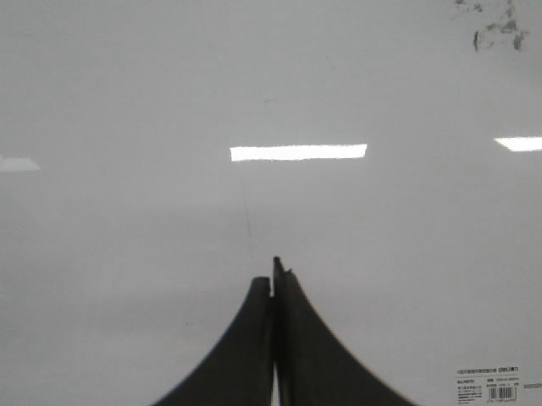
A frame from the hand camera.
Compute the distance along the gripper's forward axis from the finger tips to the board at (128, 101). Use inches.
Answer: 8.7
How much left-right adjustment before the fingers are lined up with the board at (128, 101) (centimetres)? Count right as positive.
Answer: -11.0
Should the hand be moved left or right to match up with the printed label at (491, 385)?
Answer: right
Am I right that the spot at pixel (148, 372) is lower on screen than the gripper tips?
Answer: yes
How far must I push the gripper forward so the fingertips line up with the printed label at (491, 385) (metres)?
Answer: 0.155
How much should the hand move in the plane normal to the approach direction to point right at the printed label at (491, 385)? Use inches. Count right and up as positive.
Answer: [6.6, -7.2]
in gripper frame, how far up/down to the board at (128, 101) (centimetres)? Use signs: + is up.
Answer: 2.5
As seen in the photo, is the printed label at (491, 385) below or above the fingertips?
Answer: below
